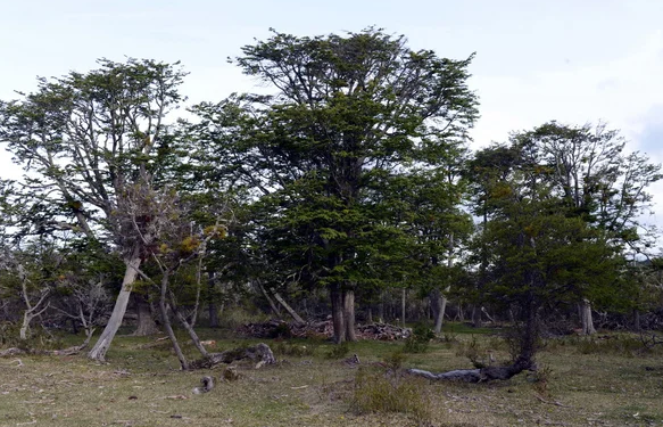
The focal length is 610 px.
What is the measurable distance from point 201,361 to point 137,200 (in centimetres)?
412

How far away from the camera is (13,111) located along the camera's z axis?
26.8 metres

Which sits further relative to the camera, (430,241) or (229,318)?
(229,318)

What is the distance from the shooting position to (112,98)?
27.6m

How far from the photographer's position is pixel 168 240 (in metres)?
14.6

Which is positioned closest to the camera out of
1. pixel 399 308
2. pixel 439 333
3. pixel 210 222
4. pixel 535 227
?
pixel 535 227

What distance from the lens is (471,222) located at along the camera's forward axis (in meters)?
29.0

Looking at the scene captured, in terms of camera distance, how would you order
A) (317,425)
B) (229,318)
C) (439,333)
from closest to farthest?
(317,425) < (439,333) < (229,318)

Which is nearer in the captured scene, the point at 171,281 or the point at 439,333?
the point at 171,281

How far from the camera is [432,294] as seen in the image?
111 feet

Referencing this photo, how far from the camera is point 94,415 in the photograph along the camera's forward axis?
9.15 m

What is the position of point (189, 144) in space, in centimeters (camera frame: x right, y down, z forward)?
(-608, -297, 2628)

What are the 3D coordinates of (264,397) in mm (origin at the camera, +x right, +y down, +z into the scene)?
(-1167, 3204, 10692)

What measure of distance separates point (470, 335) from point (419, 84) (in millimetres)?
11628

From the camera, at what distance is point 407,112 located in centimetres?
2348

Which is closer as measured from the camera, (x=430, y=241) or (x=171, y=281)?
(x=171, y=281)

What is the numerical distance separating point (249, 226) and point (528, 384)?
11.9m

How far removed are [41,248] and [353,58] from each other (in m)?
14.6

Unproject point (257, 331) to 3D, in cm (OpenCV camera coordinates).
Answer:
(-330, 527, 2740)

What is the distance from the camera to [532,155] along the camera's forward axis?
114 ft

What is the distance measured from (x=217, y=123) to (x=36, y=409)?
15.7m

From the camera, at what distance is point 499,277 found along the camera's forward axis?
12522mm

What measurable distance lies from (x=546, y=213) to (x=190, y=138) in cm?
1624
